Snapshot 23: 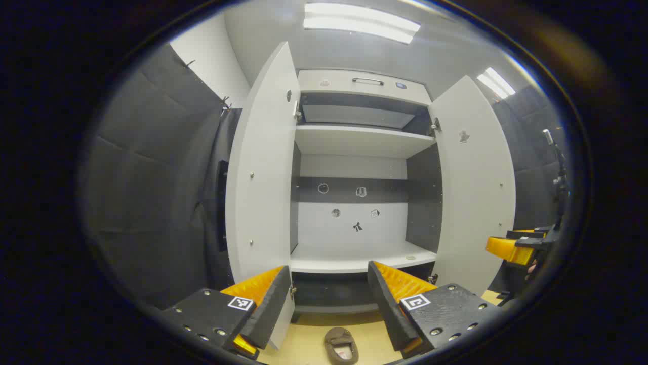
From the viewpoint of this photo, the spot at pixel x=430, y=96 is 0.486m away.
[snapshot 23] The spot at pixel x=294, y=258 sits 0.419m from the camera.
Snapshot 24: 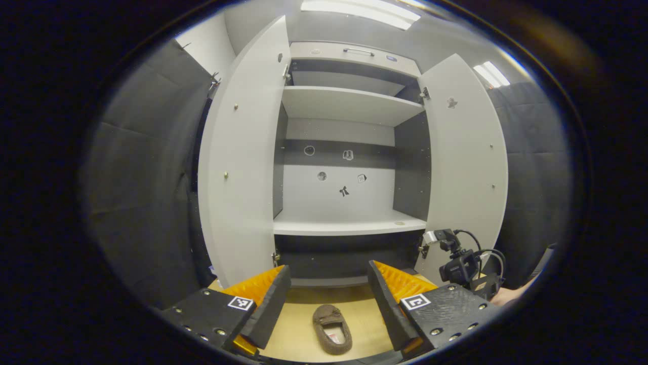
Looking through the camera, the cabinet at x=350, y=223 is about 0.429m away.
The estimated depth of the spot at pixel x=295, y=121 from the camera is 0.566m.
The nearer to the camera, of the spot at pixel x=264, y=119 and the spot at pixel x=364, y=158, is the spot at pixel x=264, y=119.
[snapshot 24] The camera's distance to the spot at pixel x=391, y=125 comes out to 0.594m.
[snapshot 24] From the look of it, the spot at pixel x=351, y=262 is 0.514m from the camera.
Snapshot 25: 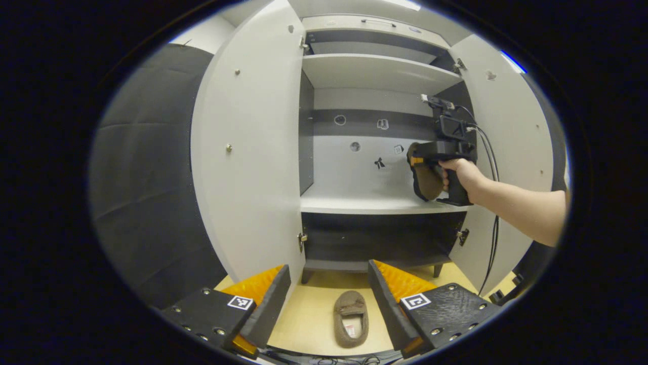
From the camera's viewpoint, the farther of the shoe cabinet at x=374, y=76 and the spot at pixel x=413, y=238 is the spot at pixel x=413, y=238.
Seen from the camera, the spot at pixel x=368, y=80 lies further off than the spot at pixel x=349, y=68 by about 0.065m.
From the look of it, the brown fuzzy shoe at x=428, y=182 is 0.316m from the camera.
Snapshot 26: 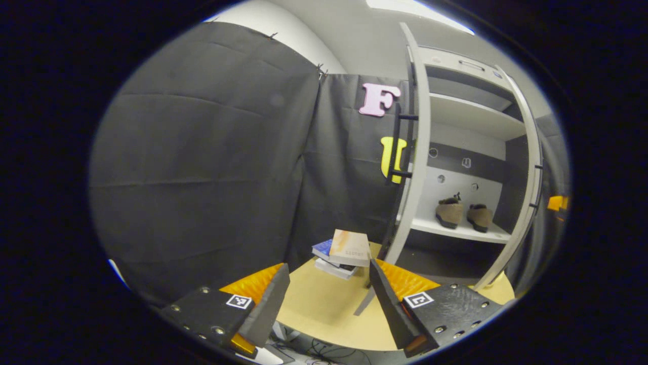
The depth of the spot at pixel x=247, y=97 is 0.616m.
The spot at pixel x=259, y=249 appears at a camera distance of 0.828m.
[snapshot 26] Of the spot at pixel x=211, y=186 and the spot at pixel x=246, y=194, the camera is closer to the spot at pixel x=211, y=186.
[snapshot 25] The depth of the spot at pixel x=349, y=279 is 0.465m.
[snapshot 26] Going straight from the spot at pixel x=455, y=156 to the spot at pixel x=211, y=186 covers 1.070m.
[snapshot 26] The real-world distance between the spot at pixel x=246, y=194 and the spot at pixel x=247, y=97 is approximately 0.548m.
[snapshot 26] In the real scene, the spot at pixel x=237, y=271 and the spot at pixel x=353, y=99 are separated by 1.470m, point to point.
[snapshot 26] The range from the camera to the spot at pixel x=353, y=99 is 1.005m.
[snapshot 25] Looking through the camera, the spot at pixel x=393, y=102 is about 0.452m away.
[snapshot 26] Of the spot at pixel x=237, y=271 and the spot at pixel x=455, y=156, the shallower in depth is the spot at pixel x=455, y=156.
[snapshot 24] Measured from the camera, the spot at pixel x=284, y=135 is 0.527m away.
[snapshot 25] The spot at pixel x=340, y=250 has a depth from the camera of 0.473m.
